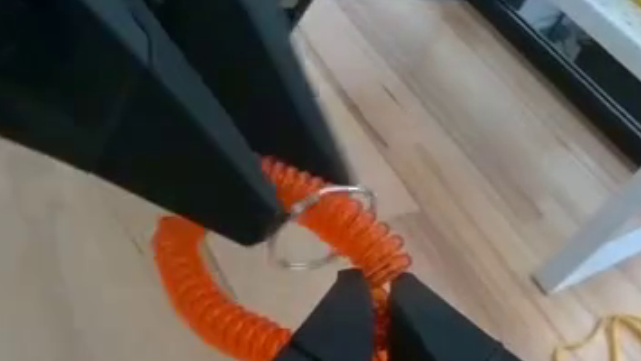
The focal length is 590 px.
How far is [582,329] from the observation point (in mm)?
328

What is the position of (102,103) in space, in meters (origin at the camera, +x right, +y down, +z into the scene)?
(-0.041, -0.014, 0.111)

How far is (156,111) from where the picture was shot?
0.107m

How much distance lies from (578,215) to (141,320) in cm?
30.6

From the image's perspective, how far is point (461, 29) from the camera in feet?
1.794

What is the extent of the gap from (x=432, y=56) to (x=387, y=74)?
0.068 metres

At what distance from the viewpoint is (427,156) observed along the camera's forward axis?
388 mm

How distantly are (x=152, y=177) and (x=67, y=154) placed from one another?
19mm

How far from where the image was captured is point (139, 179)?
114mm

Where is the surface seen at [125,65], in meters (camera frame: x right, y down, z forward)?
(-0.035, -0.020, 0.105)

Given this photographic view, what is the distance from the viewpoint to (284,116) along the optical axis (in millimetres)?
136

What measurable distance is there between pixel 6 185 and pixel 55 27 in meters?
0.177

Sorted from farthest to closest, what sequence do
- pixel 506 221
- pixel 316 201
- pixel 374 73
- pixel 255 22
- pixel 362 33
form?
pixel 362 33 → pixel 374 73 → pixel 506 221 → pixel 255 22 → pixel 316 201

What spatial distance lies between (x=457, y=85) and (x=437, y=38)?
0.068m

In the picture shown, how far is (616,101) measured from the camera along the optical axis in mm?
542

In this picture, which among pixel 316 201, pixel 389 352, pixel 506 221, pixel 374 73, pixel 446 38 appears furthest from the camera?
pixel 446 38

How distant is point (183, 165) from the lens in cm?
11.0

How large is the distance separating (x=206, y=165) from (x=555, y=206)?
0.347m

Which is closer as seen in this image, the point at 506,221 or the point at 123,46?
the point at 123,46

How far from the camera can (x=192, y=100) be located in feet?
0.354

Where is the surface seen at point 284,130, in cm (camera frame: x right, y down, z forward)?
(-0.8, -1.1, 13.6)

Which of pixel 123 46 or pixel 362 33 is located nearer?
pixel 123 46
